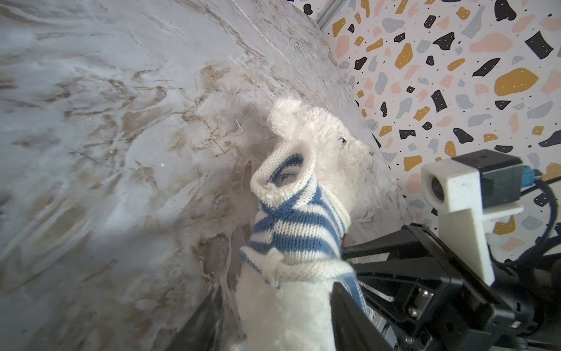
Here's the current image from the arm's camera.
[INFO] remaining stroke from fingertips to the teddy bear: 5.7 cm.
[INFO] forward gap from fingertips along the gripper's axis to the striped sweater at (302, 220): 3.7 cm.
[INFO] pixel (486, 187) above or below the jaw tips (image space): Above.
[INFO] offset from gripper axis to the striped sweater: Right 1.7 cm, then up 1.6 cm.
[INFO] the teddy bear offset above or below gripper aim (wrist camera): Up 2.9 cm.
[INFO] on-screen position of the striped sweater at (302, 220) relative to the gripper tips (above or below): Above.
